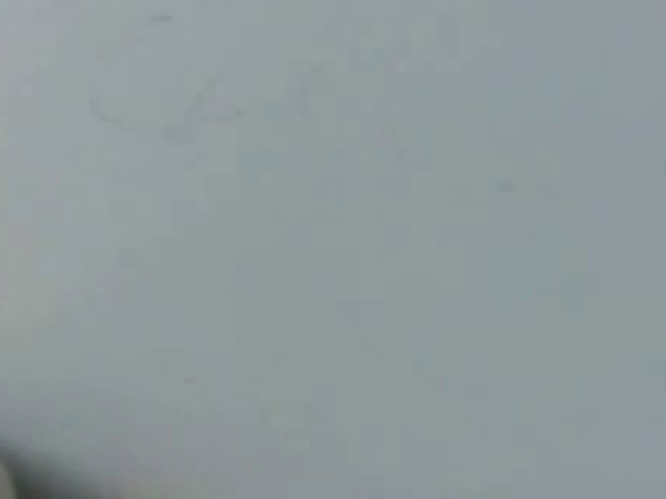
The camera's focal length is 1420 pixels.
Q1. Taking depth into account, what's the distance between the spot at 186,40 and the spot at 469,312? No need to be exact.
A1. I get 0.15 m.

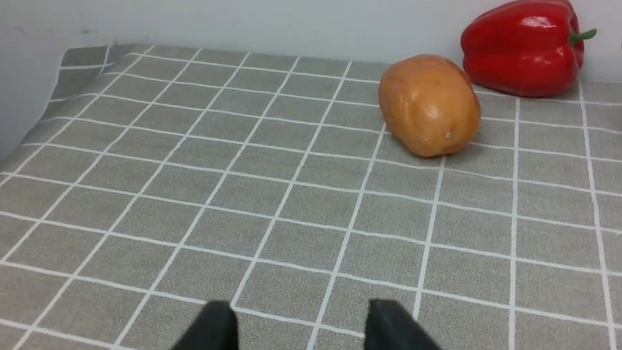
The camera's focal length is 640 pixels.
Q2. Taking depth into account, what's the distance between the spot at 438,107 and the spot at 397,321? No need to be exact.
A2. I get 0.33 m.

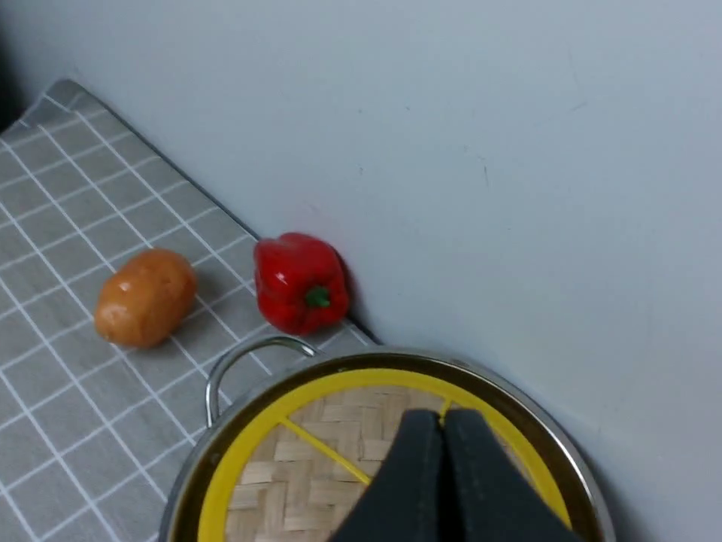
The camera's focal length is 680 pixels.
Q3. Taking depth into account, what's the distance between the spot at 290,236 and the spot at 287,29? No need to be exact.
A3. I get 0.20 m.

